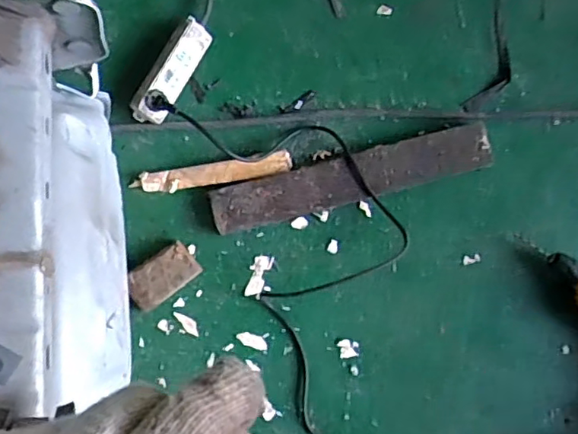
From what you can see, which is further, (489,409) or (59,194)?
(489,409)

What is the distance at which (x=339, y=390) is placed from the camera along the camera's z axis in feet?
3.08

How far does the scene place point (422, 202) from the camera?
992 mm

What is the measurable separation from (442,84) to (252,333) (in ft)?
1.78

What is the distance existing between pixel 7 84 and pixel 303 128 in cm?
59.0

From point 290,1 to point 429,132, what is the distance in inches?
13.25

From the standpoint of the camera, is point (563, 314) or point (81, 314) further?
point (563, 314)

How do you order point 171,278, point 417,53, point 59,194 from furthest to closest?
point 417,53 → point 171,278 → point 59,194

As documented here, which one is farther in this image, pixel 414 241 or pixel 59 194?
pixel 414 241

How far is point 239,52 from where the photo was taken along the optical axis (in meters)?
1.02

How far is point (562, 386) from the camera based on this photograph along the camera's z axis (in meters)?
0.97

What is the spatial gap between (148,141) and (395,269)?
45.8 cm

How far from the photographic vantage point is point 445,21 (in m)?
1.07

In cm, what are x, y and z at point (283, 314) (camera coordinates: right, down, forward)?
(-0.9, 15.7, 95.0)

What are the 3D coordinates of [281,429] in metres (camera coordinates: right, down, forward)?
(-0.011, 0.332, 0.925)

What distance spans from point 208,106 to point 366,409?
561mm

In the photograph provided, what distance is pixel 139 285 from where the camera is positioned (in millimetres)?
922

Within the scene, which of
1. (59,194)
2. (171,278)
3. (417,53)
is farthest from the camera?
(417,53)

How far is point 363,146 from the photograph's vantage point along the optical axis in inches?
39.07

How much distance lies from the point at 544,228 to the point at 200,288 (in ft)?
1.93

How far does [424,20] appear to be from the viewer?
1064mm

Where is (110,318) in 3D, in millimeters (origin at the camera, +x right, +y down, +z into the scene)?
(-198, 113, 655)

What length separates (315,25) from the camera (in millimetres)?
1036
